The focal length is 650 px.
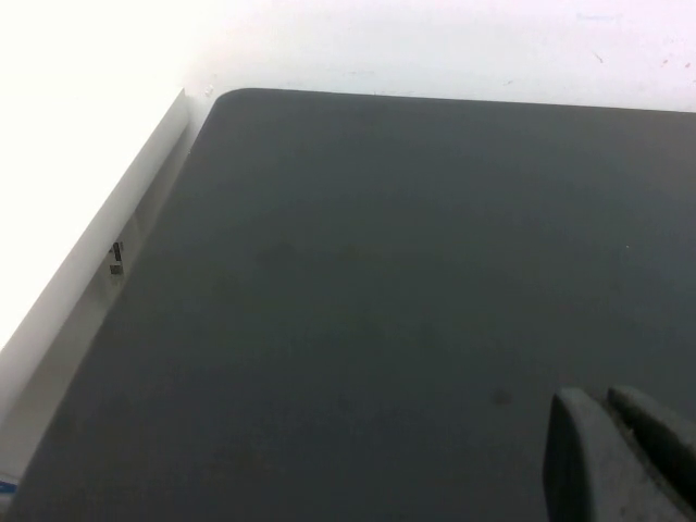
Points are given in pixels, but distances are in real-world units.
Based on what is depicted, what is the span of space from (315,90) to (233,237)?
22.6 cm

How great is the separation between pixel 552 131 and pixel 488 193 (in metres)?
0.11

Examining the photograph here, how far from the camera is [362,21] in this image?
545 millimetres

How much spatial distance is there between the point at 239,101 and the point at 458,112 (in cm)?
18.0

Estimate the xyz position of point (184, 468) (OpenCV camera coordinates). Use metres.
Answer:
(-0.066, 0.083, 0.274)

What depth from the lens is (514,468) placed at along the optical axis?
0.28m

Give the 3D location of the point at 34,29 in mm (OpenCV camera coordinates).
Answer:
(-261, -203, 558)

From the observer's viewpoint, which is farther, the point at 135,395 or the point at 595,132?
the point at 595,132

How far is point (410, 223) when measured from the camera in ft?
1.35

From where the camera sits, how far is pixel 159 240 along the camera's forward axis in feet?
1.30

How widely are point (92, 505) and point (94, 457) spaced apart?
0.072ft

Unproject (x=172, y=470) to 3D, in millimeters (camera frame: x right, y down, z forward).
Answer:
(-71, 83, 274)

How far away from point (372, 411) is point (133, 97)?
37.2 cm

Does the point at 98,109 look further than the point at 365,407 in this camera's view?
Yes

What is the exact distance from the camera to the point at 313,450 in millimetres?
281

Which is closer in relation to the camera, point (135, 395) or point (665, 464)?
point (665, 464)

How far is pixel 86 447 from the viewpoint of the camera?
0.28m

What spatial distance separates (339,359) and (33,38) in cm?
43.0

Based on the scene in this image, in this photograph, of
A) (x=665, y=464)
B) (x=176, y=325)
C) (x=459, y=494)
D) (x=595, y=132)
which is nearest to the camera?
(x=665, y=464)

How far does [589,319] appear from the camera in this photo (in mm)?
347

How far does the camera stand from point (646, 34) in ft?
1.77

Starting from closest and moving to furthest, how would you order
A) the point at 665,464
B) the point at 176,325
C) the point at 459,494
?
the point at 665,464 < the point at 459,494 < the point at 176,325

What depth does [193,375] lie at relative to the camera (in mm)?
313
